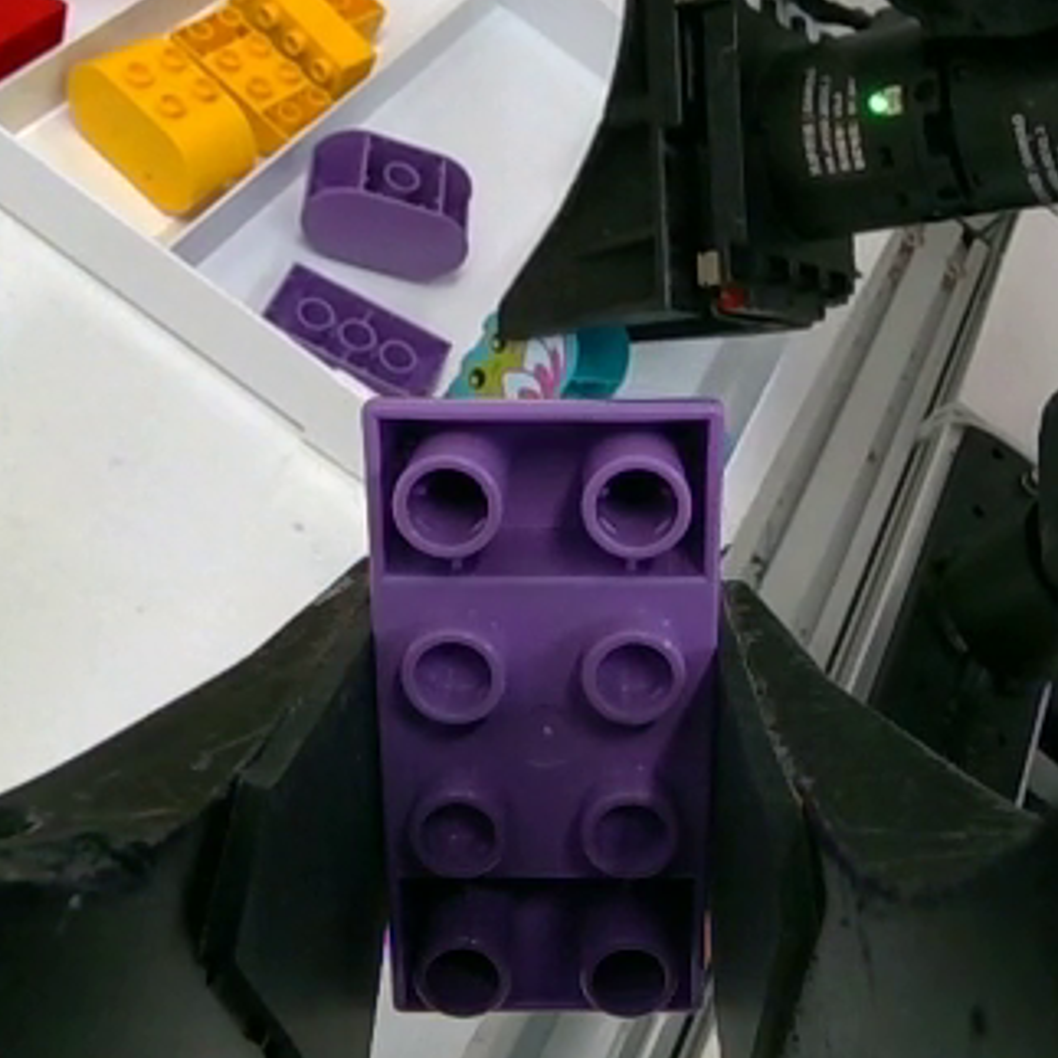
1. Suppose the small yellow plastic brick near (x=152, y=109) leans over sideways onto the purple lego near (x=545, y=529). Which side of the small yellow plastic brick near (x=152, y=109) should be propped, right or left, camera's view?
Right.
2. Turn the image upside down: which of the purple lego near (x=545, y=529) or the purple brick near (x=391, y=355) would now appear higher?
The purple lego.
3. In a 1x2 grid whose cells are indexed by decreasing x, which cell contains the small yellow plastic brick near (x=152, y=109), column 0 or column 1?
Column 1.
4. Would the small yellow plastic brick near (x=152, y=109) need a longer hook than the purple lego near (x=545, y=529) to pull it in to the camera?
Yes.
